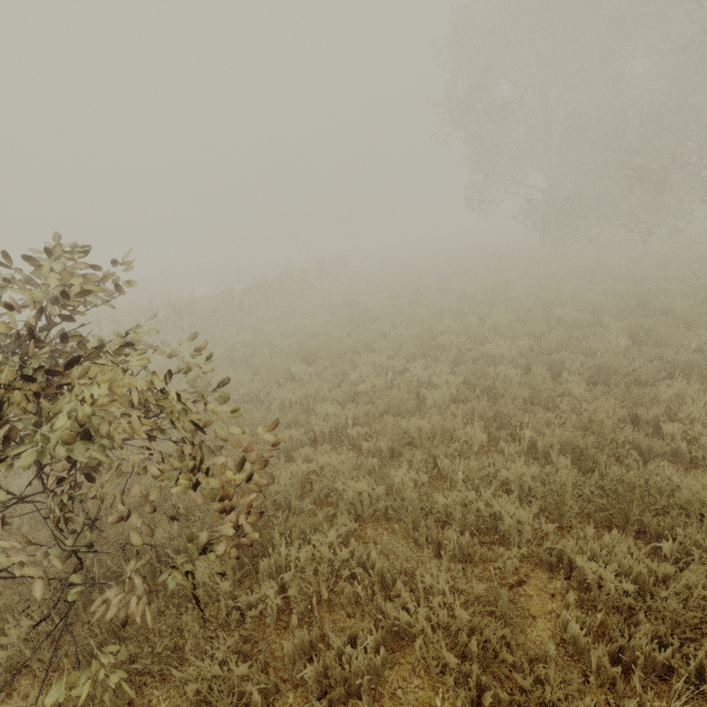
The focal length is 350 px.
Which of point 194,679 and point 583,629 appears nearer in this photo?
point 194,679

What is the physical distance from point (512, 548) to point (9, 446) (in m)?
4.57

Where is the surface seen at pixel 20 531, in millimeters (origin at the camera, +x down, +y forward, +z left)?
(2415, 4785, 4509)

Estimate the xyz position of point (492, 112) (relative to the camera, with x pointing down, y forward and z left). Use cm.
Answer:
(-1293, 1894, -743)

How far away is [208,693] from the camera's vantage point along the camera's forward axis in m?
2.82

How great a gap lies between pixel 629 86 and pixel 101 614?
34265 millimetres

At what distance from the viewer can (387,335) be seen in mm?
11156

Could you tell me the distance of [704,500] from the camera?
3467 millimetres

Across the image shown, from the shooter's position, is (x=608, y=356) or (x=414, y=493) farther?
(x=608, y=356)

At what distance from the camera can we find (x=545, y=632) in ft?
9.90

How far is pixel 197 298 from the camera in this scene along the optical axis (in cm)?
1614

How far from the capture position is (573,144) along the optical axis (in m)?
20.0

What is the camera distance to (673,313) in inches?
356

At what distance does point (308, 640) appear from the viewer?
10.0ft

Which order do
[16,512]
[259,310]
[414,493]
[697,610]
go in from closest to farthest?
[697,610]
[414,493]
[16,512]
[259,310]

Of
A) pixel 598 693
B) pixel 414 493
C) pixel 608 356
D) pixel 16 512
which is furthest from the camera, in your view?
pixel 608 356

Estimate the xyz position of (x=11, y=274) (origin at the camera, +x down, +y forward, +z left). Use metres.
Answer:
(-0.82, 3.68, 3.56)

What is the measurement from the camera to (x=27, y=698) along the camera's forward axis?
10.0 feet

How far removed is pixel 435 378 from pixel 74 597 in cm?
579

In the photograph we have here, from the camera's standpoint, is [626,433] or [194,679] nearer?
[194,679]

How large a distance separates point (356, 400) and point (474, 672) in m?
4.87
